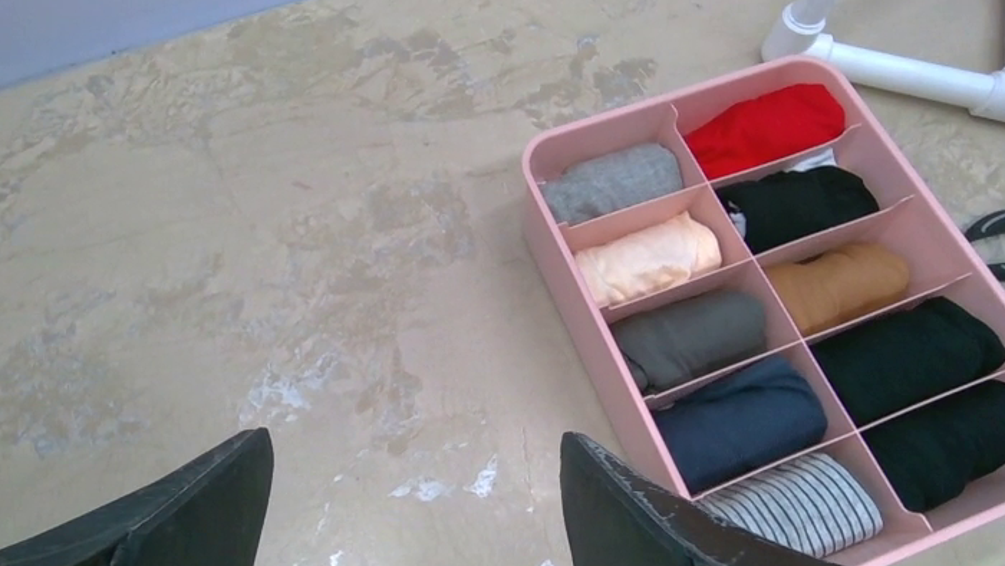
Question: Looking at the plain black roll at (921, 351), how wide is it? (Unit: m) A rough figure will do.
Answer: 0.05 m.

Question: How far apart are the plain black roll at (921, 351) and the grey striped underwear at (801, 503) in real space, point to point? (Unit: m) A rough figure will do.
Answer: 0.12 m.

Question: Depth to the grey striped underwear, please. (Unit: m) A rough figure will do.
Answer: 0.34 m.

